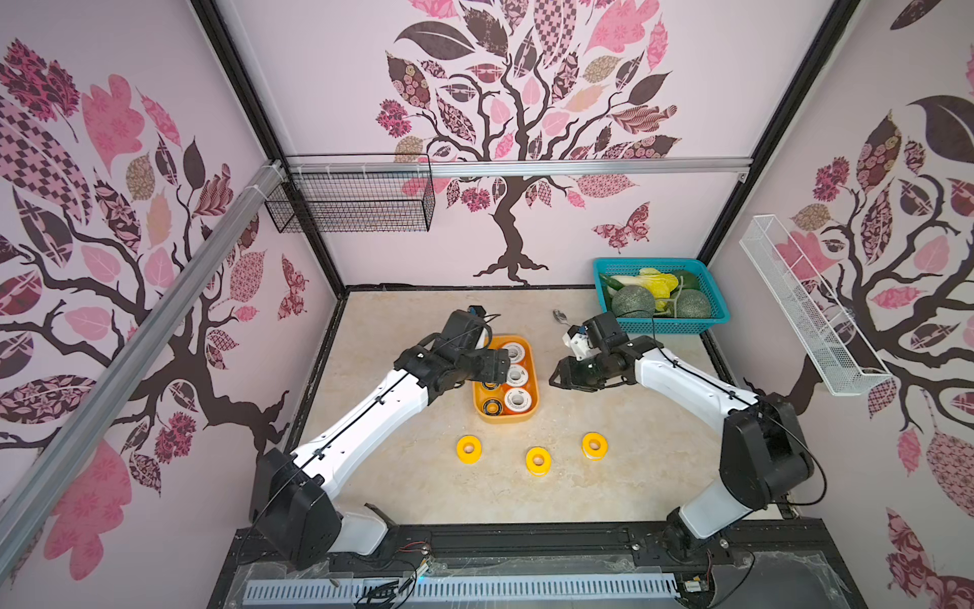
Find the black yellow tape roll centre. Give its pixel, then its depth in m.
(494, 406), 0.944 m
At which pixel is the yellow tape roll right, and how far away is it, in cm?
(594, 445), 88.8 cm
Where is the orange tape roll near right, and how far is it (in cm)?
(516, 400), 92.9 cm
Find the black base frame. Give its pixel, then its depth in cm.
(759, 561), 73.5 cm
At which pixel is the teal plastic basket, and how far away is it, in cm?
(719, 314), 104.4 cm
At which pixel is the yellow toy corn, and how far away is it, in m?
(661, 285), 1.109 m
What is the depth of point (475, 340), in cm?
62.5
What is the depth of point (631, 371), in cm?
63.9
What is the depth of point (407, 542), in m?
0.75
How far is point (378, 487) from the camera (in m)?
0.84
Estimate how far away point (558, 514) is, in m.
0.80
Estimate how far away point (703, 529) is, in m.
0.61
